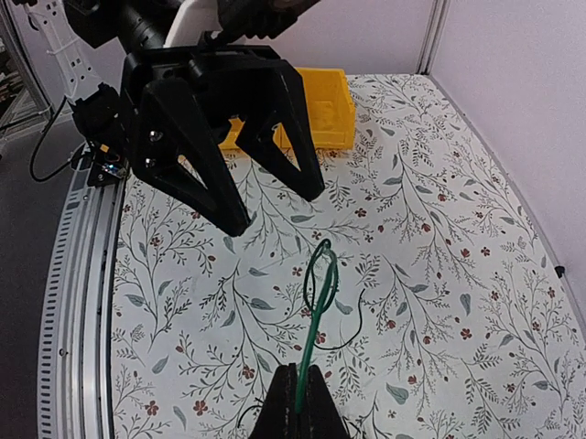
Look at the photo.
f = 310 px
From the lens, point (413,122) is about 59.4 centimeters away.
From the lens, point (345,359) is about 34.5 centimeters away.
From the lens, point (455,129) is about 58.8 centimeters away.
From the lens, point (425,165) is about 52.2 centimeters away.
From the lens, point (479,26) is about 50.4 centimeters away.
